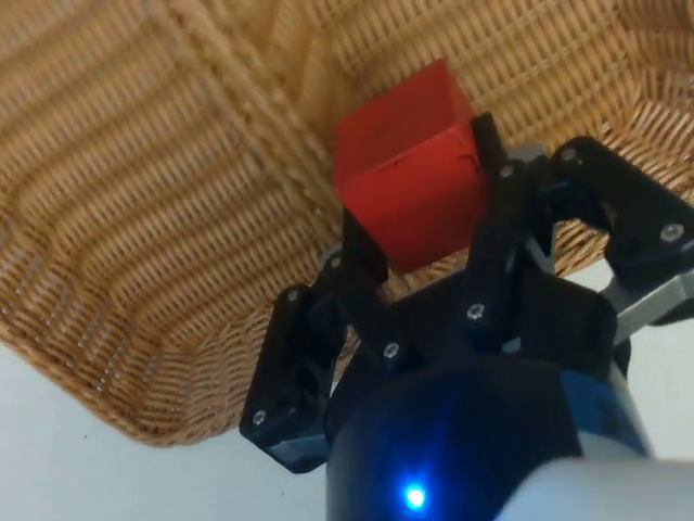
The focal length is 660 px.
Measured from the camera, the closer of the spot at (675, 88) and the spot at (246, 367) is the spot at (675, 88).
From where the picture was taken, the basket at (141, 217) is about 0.38 meters away.
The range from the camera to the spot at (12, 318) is 0.36 meters.
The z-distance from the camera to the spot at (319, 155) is 0.30 meters.
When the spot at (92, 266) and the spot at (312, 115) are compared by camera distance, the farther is the spot at (92, 266).
